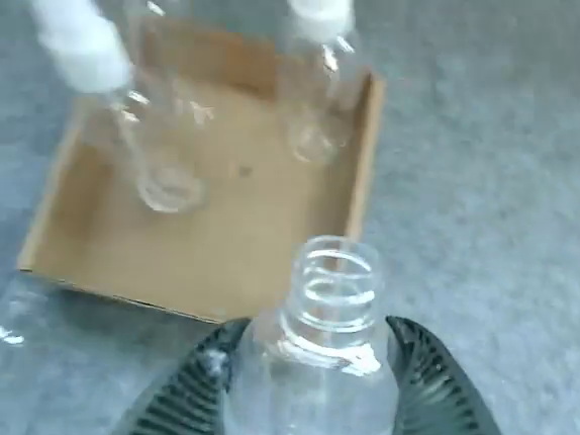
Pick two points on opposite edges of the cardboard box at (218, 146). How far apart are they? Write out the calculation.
True span ≈ 15.7 cm
Opposite edges: (170, 311), (249, 41)
Span in the image = √((249 − 170)² + (311 − 41)²) = 281 px
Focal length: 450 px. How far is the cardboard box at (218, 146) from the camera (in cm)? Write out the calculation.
Depth = focal length × true span ÷ span in the image = 450 × 15.7 ÷ 281 = 25.1 cm
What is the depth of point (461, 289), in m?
0.274
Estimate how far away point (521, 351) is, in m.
0.268
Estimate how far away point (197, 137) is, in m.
0.281
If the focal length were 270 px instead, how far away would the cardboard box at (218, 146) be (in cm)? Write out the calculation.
Depth = focal length × true span ÷ span in the image = 270 × 15.7 ÷ 281 = 15.1 cm
